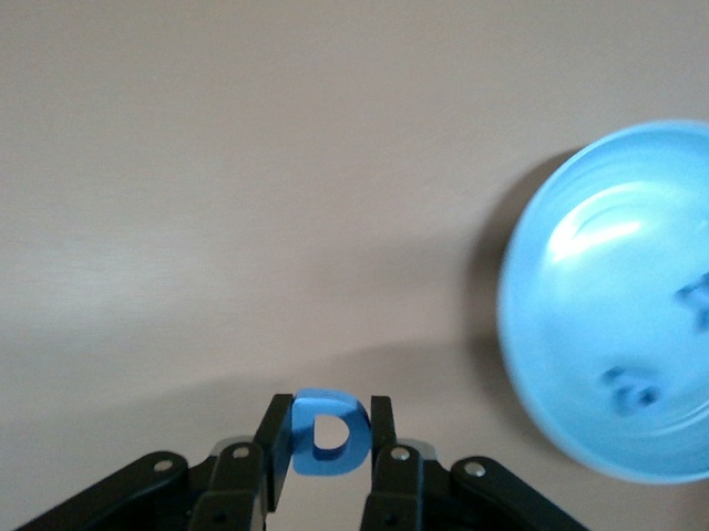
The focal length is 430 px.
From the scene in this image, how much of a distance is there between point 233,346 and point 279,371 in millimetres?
29

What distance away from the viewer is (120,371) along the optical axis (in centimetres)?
23.4

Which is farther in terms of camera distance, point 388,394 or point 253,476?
point 388,394

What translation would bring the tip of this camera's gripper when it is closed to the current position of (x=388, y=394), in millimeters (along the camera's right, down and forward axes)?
(28, 9, 83)

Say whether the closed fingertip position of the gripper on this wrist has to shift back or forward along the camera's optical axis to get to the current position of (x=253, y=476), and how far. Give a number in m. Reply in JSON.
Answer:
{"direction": "back", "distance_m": 0.056}

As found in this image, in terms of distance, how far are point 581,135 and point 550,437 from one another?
182 millimetres

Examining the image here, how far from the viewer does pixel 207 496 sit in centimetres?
9.3

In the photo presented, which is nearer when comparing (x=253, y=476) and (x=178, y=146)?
(x=253, y=476)

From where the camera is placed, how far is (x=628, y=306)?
25.4cm

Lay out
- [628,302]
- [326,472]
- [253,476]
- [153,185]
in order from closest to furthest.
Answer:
1. [253,476]
2. [326,472]
3. [153,185]
4. [628,302]

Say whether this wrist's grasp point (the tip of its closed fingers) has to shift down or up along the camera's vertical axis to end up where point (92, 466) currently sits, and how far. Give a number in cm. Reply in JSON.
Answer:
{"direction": "down", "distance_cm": 4.5}

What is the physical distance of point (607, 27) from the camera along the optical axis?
25.7 centimetres

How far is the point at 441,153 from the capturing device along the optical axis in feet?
0.816

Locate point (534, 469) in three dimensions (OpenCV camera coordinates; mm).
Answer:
(106, 120, 256)

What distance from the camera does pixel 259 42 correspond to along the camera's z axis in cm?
23.9

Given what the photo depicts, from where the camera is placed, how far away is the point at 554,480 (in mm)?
257

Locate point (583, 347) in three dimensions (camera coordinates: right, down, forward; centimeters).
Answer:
(13.2, 4.6, 25.0)

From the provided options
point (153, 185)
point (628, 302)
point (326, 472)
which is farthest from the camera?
point (628, 302)

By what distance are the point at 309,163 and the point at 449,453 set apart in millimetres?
186

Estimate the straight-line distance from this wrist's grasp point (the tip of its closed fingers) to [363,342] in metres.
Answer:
0.085

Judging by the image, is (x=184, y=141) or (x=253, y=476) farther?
(x=184, y=141)

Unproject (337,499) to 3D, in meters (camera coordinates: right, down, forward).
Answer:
(-0.012, 0.132, 0.245)

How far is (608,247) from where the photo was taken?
0.253 meters

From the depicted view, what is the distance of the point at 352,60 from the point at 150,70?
0.112 meters

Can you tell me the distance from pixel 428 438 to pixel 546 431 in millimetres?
72

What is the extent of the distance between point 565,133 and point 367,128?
119 millimetres

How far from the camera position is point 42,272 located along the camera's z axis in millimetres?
230
